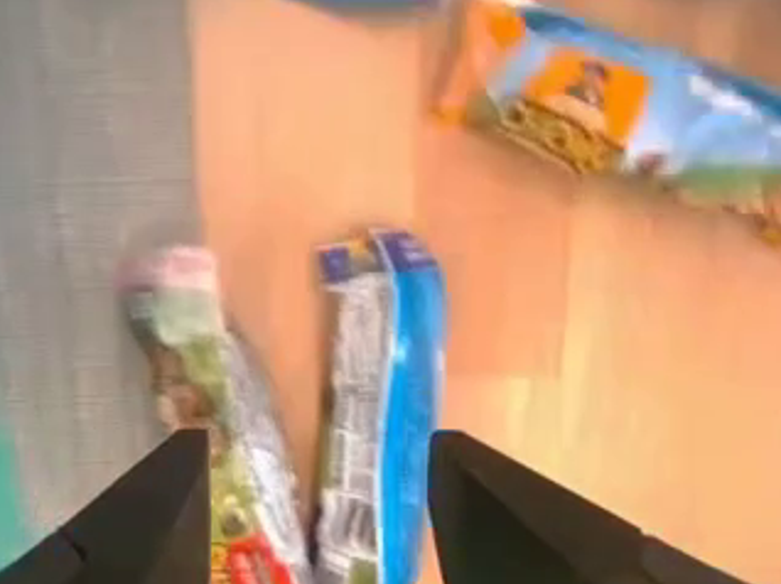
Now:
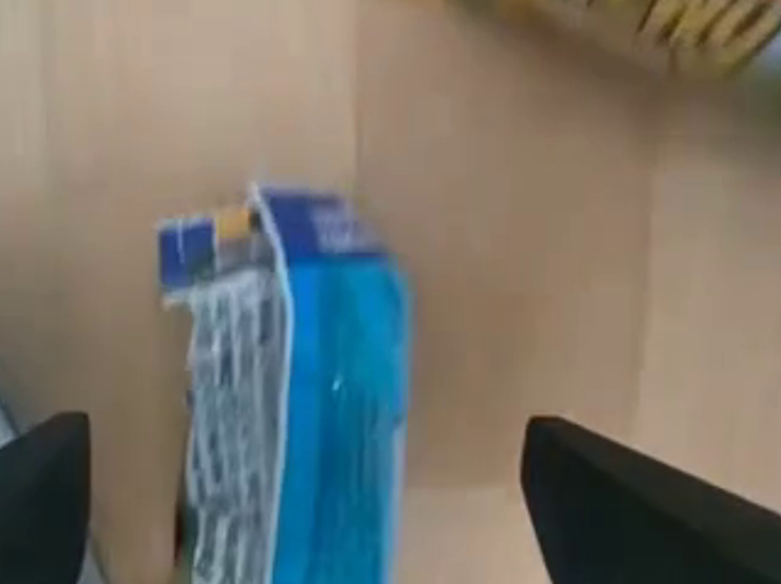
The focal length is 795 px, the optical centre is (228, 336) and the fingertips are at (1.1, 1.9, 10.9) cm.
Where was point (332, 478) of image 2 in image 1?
[411, 375]
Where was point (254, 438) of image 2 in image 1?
[373, 355]
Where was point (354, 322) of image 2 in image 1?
[422, 298]
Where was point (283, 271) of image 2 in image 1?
[391, 276]
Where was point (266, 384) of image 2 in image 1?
[380, 329]
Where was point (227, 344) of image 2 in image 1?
[359, 310]
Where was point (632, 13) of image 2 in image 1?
[554, 148]
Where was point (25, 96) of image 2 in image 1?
[251, 182]
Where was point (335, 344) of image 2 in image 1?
[414, 309]
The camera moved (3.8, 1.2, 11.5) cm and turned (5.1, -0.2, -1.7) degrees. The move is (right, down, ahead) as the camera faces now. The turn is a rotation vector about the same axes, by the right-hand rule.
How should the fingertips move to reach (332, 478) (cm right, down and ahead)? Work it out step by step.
Match in image 1: (411, 375)
Lens distortion: small
Without the rotation = (411, 375) rotated by (-5.1, 0.2, 1.7) degrees = (413, 452)
Shift in x = 413 − 332 = 81 px
Pixels from centre = 413 − 228 = 185 px
Depth = (focal length × move right − pixels from centre × move ahead) ÷ shift = (795 × 3.8 − 185 × 11.5) ÷ 81 = (3021 − 2127.5) ÷ 81 = 893.5 ÷ 81 = 11.0 cm
Right of the camera = (x − centre x) × depth ÷ focal length = (332 − 228) × 11.0 ÷ 795 = 1.4 cm
Down from the camera = (y − centre y) × depth ÷ focal length = (478 − 336) × 11.0 ÷ 795 = 2.0 cm
From the fingertips = (right, down, depth) − fingertips = (1.4, 2.0, 11.0) − (1.1, 1.9, 10.9) = (0.3, 0.1, 0.1) cm
Is that point where the fingertips would close? yes
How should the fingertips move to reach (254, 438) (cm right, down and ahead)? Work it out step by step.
Match in image 1: (373, 355)
Lens distortion: small
Without the rotation = (373, 355) rotated by (-5.1, 0.2, 1.7) degrees = (375, 431)
Shift in x = 375 − 254 = 121 px
Pixels from centre = 375 − 228 = 147 px
Depth = (focal length × move right − pixels from centre × move ahead) ÷ shift = (795 × 3.8 − 147 × 11.5) ÷ 121 = (3021 − 1690.5) ÷ 121 = 1330.5 ÷ 121 = 11.0 cm
Right of the camera = (x − centre x) × depth ÷ focal length = (254 − 228) × 11.0 ÷ 795 = 0.4 cm
Down from the camera = (y − centre y) × depth ÷ focal length = (438 − 336) × 11.0 ÷ 795 = 1.4 cm
From the fingertips = (right, down, depth) − fingertips = (0.4, 1.4, 11.0) − (1.1, 1.9, 10.9) = (-0.7, -0.5, 0.1) cm
Is that point where the fingertips would close? yes
